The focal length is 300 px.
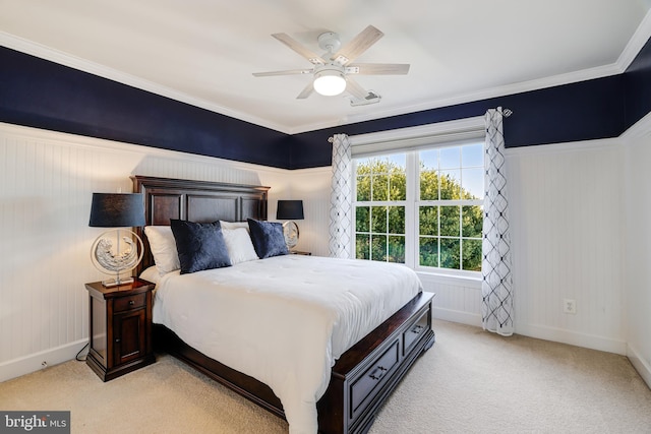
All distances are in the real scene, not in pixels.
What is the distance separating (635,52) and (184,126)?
4300mm

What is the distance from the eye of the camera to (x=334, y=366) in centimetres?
168

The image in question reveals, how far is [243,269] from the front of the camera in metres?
2.75

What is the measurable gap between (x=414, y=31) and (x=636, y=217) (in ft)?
7.82

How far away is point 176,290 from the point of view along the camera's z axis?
246 cm

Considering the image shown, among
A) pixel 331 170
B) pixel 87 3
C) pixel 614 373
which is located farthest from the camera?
pixel 331 170

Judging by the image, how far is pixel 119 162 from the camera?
9.68 ft

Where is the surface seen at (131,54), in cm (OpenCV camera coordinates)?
(-166, -139, 259)

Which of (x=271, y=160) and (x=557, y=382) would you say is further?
(x=271, y=160)

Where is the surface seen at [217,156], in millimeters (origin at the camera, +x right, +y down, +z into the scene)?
(-1392, -784, 3889)

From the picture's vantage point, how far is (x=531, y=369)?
8.19ft

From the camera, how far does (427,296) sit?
9.66 feet

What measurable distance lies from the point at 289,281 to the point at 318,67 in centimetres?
158

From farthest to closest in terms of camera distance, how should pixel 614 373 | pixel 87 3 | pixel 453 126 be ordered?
pixel 453 126 → pixel 614 373 → pixel 87 3

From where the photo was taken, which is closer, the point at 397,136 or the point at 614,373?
the point at 614,373

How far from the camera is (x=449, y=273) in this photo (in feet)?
12.1

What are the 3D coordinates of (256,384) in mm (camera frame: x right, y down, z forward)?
(-445, 1088, 1962)

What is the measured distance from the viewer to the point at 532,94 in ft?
10.3

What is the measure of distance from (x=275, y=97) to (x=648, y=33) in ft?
10.6

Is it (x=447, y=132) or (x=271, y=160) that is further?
(x=271, y=160)

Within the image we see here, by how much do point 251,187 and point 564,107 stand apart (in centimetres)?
364

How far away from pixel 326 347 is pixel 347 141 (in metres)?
3.19

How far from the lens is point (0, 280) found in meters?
2.30
